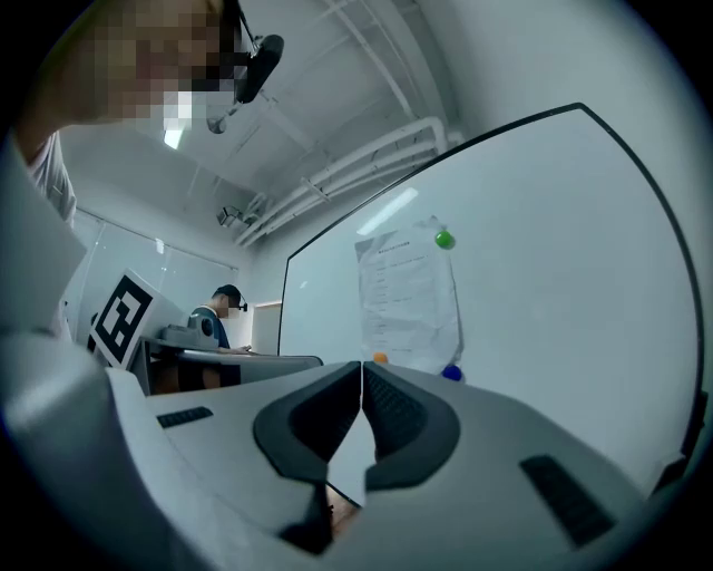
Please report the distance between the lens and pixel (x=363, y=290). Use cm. Approx. 39.4 centimetres
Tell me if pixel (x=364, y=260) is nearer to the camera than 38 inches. Yes
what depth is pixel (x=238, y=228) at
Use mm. Approx. 2847 millimetres
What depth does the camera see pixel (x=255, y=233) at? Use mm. Approx. 2705 millimetres
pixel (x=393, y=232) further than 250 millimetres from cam Yes
